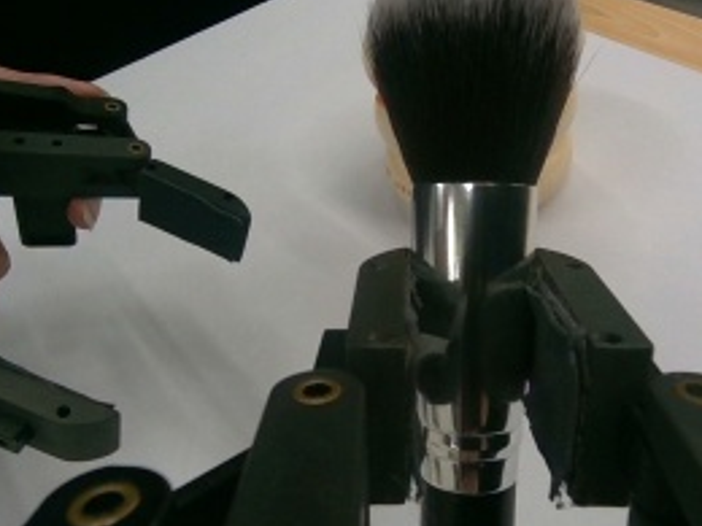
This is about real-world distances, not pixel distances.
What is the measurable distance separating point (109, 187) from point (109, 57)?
0.469m

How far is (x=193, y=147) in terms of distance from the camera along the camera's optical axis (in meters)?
0.416

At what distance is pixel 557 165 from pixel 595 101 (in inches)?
3.98

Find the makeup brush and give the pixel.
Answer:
(471,84)

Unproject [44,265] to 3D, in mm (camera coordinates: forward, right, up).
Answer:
(362, -177, -2)

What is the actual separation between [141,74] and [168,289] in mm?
249

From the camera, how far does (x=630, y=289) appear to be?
10.37 inches

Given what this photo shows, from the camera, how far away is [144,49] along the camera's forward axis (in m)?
0.626

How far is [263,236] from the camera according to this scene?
1.121 ft

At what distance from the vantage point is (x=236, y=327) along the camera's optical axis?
30.1cm

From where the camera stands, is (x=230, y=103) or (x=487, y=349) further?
(x=230, y=103)

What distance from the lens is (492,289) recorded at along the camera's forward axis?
82 mm

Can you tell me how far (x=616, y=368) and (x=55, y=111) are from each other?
8.03 inches

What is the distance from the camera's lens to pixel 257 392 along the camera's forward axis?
10.71 inches

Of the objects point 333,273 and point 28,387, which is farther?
point 333,273

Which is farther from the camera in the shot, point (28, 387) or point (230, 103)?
point (230, 103)

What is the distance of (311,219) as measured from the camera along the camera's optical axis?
34.3 centimetres

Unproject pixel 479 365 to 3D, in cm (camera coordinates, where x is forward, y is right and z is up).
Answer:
(8.3, 1.9, -1.5)
